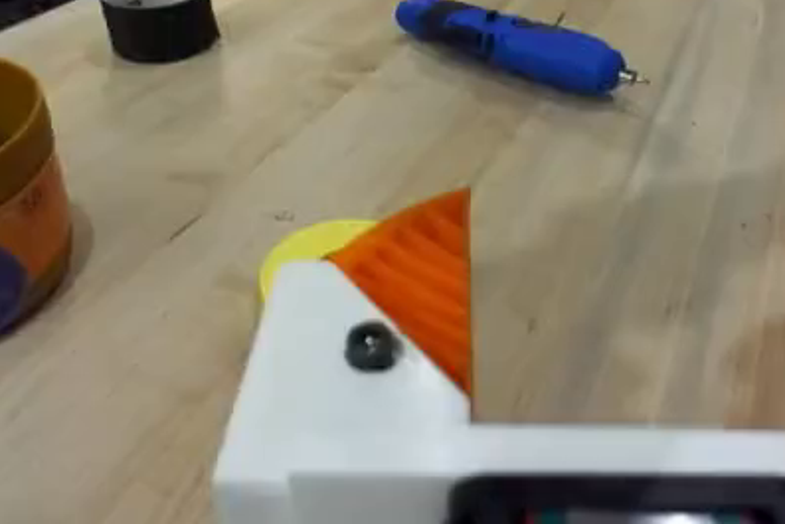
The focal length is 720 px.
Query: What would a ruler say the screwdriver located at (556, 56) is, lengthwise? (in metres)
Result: Looks like 0.212 m.
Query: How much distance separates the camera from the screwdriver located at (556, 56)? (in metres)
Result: Depth: 0.555 m.
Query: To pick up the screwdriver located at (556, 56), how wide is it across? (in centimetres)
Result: Close to 4.2 cm.
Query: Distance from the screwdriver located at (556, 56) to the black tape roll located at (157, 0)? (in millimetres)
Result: ~323 mm
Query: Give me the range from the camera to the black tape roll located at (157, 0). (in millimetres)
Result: The black tape roll located at (157, 0) sits about 580 mm away.
